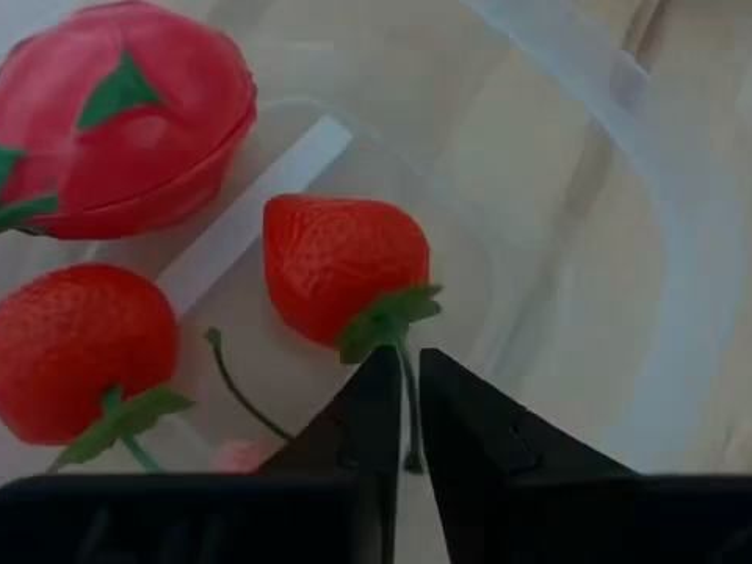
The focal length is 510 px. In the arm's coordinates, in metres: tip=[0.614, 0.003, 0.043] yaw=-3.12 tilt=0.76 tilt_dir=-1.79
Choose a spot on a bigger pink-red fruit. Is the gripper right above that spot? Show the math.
Bigger pink-red fruit: at (115, 116)
Spot straight below the gripper: (369, 403)
Offset right in the image ≈ -0.064 m
Offset up in the image ≈ 0.048 m
Image right, in the arm's axes = (cos(yaw), sin(yaw)) = (cos(-3.12), sin(-3.12)) = (-1.000, -0.022)
Image up, in the arm's axes = (-sin(yaw), cos(yaw)) = (0.022, -1.000)
Move = offset right · image right + offset up · image up = -0.064 · (-1.000, -0.022) + 0.048 · (0.022, -1.000) = (0.065, -0.047) m
Target = tip + move = (0.614, 0.003) + (0.065, -0.047) = (0.679, -0.044) m
Length of the move = √(0.065² + (-0.047)²) = 0.080 m
Lined up (within 0.02 m)? 0.080 ≥ 0.02, so no
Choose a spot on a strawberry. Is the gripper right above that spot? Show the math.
Strawberry: at (339, 268)
Spot straight below the gripper: (369, 403)
Offset right in the image ≈ -0.015 m
Offset up in the image ≈ 0.023 m
Image right, in the arm's axes = (cos(yaw), sin(yaw)) = (cos(-3.12), sin(-3.12)) = (-1.000, -0.022)
Image up, in the arm's axes = (-sin(yaw), cos(yaw)) = (0.022, -1.000)
Move = offset right · image right + offset up · image up = -0.015 · (-1.000, -0.022) + 0.023 · (0.022, -1.000) = (0.016, -0.023) m
Target = tip + move = (0.614, 0.003) + (0.016, -0.023) = (0.630, -0.020) m
Length of the move = √(0.016² + (-0.023)²) = 0.028 m
Lined up (within 0.02 m)? 0.028 ≥ 0.02, so no
